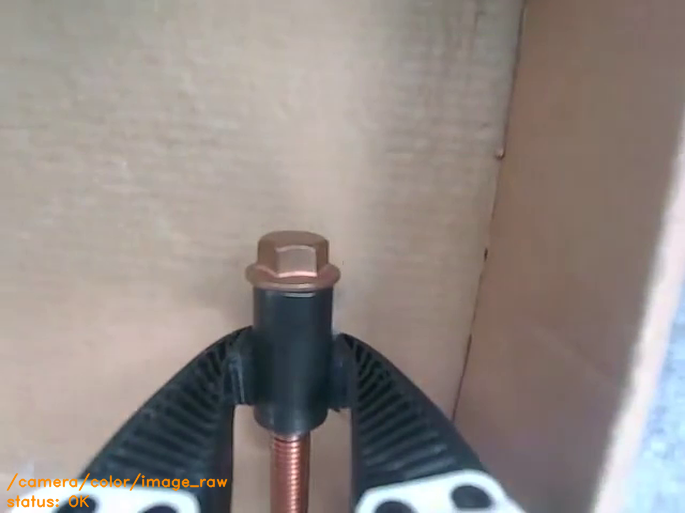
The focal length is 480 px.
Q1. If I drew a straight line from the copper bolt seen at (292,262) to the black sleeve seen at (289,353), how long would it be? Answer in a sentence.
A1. The vector from the copper bolt seen at (292,262) to the black sleeve seen at (289,353) has a length of 2 cm.

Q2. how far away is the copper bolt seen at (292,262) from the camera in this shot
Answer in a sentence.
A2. Looking through the camera, the copper bolt seen at (292,262) is about 11 cm away.

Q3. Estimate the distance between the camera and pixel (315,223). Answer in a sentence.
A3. The distance from the camera to pixel (315,223) is 14 cm.

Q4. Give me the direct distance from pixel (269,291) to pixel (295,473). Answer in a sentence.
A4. The vector from pixel (269,291) to pixel (295,473) has a length of 5 cm.

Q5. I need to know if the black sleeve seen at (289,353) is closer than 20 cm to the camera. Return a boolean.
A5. True

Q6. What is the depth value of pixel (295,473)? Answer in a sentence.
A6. Pixel (295,473) sits 12 cm from the camera.

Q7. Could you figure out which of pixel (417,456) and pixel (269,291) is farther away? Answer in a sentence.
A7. Of pixel (417,456) and pixel (269,291), the one sitting further away is pixel (269,291).

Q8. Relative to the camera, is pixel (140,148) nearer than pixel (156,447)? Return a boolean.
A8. False

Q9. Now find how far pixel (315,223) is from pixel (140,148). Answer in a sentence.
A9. Going straight from pixel (140,148) to pixel (315,223) covers 5 cm.

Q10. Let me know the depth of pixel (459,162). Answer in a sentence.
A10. The camera depth at pixel (459,162) is 14 cm.

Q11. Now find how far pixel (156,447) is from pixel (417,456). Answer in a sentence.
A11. Going straight from pixel (417,456) to pixel (156,447) covers 5 cm.

